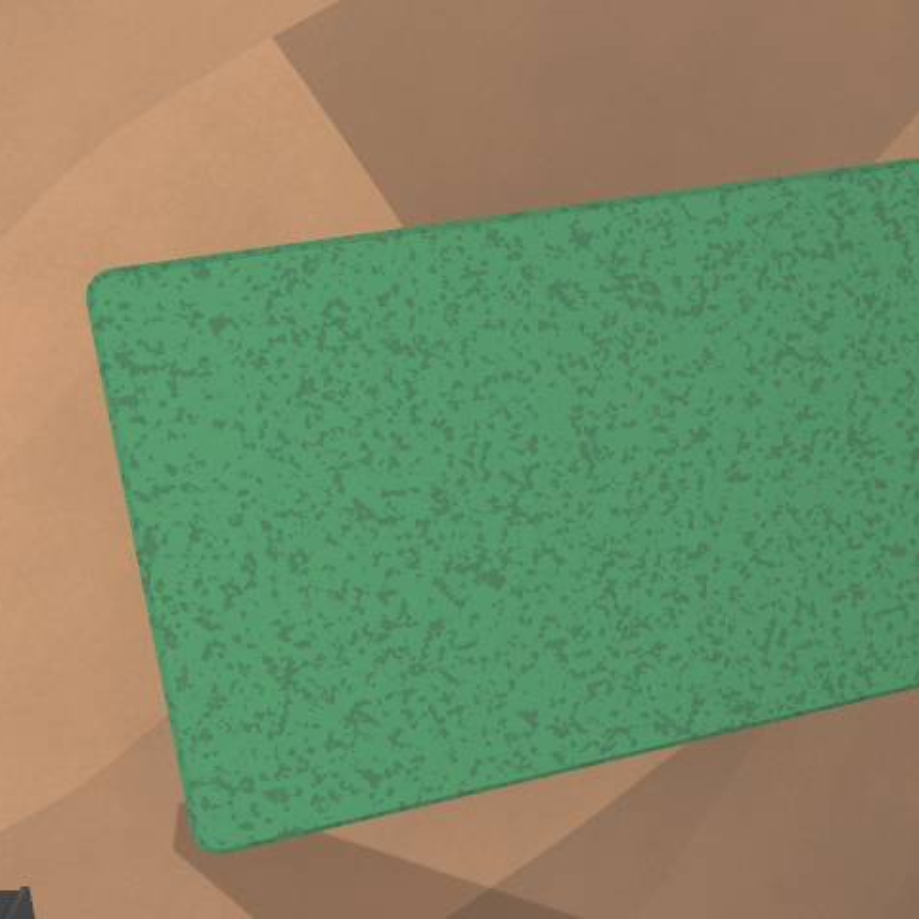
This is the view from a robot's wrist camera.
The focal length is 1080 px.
With the gripper as reference, point (688,443) sits to the right.
To touch the sponge located at (542,489), the robot must shift its gripper 0.6 centimeters right, 4.7 centimeters up and 1.2 centimeters forward.
In the gripper's own frame, point (688,443)'s up/down displacement from the approach line is 5.1 centimeters up.
The side offset from the fingertips to point (60,829) works out to 6.1 centimeters left.
The range from the camera to point (60,829) is 15.1 centimeters.
